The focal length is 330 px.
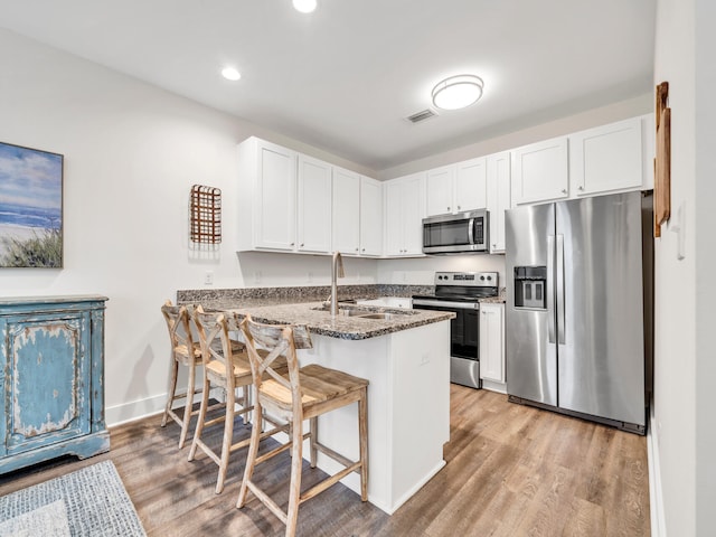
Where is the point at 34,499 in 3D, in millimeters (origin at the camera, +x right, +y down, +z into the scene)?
(-1716, 1224, 1755)

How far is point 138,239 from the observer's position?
2.79 metres

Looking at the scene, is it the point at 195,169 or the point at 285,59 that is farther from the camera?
the point at 195,169

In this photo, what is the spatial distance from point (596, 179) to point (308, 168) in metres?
2.81

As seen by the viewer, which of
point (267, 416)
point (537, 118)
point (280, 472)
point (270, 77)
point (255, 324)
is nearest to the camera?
point (255, 324)

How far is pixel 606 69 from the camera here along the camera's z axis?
265cm

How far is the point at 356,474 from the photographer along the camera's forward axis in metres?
1.82

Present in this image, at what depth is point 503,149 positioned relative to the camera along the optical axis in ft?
12.7

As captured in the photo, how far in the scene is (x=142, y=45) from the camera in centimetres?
238

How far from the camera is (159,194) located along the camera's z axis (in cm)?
292

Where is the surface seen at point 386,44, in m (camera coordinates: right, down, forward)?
(0.20, -1.60, 2.36)

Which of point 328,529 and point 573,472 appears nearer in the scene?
point 328,529

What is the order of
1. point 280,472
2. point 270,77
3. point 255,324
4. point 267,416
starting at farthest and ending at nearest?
1. point 270,77
2. point 267,416
3. point 280,472
4. point 255,324

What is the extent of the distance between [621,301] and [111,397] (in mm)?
4062

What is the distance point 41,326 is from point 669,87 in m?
3.36

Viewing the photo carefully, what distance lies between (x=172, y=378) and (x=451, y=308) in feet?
8.95

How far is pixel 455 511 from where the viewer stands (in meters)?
1.67

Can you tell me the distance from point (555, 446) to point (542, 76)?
2.86 metres

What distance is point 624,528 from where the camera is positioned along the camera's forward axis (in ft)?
5.12

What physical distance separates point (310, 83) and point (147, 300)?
2327 millimetres

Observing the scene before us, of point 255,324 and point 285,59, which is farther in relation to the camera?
point 285,59

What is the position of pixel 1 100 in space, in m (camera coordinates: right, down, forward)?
(-2.37, -1.12, 2.21)

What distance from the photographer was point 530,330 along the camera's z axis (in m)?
2.95
